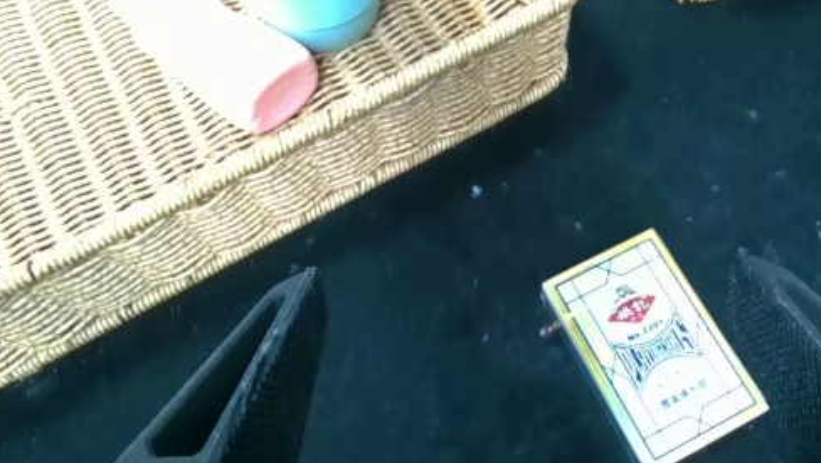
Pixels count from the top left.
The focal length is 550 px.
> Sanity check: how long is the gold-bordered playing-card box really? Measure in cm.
9.6
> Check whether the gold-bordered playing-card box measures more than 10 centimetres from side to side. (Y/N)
N
